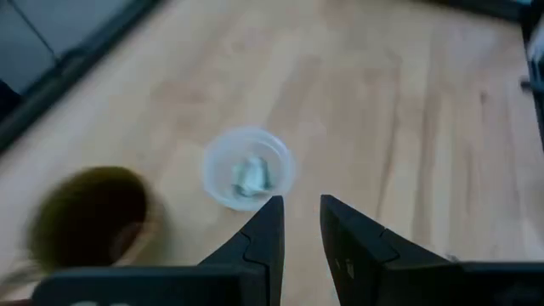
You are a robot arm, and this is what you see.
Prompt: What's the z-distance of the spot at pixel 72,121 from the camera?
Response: 0.396 m

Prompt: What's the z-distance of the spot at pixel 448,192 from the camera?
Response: 0.376 m

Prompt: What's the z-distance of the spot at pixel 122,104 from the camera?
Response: 0.418 m

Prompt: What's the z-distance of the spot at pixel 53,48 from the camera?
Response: 1.734 m

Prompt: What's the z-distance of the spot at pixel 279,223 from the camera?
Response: 0.080 m

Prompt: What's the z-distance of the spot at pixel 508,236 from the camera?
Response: 0.349 m

